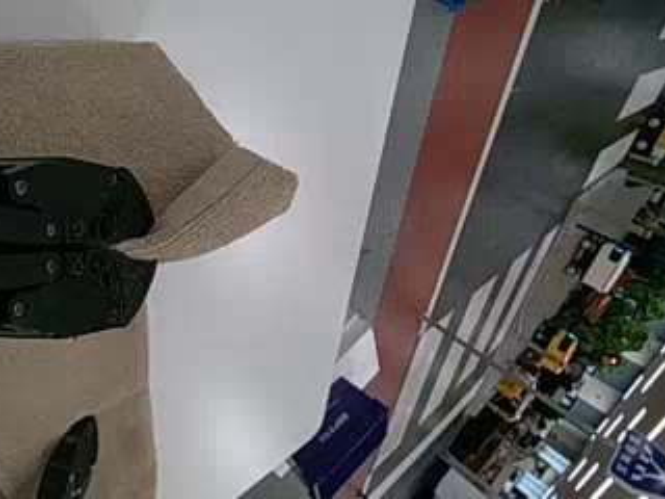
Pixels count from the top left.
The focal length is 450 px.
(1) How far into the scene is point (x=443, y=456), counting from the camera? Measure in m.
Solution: 7.96
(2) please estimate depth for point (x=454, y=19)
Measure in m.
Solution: 2.32
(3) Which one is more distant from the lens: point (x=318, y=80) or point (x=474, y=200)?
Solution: point (x=474, y=200)
